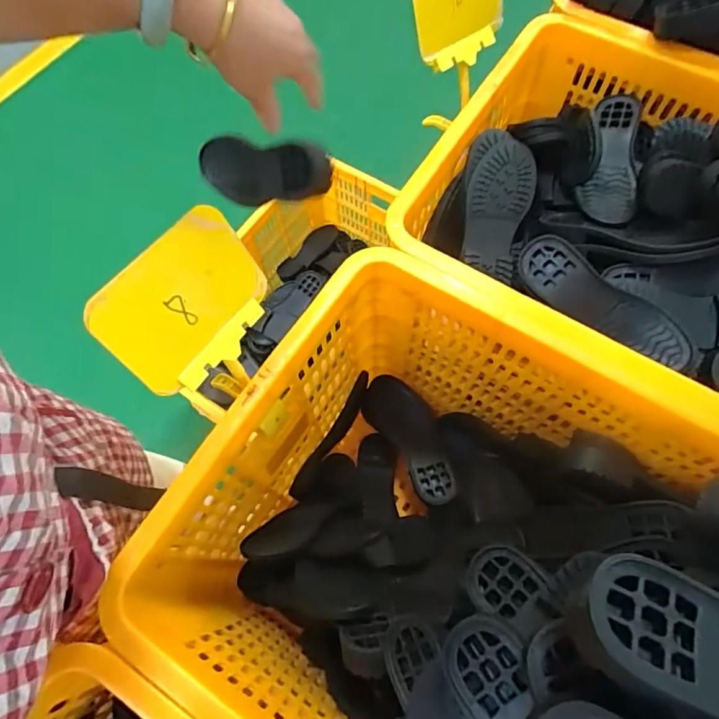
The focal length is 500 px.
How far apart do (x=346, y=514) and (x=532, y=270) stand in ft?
1.23

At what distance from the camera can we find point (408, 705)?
41.4 cm

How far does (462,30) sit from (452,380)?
0.42 meters

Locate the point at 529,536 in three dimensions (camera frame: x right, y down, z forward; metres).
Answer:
(0.175, 0.182, 0.511)

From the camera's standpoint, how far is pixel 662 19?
602mm

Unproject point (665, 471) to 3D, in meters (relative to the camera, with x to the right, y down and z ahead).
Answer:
(0.325, 0.119, 0.529)

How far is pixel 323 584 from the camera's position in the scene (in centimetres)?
57.6

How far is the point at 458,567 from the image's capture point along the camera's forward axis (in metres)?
0.55

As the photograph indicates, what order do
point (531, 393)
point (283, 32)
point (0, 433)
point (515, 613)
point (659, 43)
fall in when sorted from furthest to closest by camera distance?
point (659, 43), point (531, 393), point (515, 613), point (283, 32), point (0, 433)

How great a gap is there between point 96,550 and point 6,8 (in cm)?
36.9

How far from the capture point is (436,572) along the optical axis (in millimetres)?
565

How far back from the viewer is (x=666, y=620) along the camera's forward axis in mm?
253

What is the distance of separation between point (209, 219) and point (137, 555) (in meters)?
0.28

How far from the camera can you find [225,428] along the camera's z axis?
1.433ft

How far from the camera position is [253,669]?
465 millimetres

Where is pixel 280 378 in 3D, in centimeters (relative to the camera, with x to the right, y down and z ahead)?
(-7.5, 1.8, 47.4)

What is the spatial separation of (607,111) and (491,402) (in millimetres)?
420

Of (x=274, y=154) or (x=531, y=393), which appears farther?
(x=531, y=393)

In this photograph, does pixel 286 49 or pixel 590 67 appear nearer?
pixel 286 49

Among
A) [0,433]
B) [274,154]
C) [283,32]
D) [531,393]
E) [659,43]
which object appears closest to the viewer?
[0,433]

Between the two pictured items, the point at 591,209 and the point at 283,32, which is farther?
the point at 591,209

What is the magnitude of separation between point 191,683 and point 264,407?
22.4 centimetres

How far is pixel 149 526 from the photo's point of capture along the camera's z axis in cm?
41.2
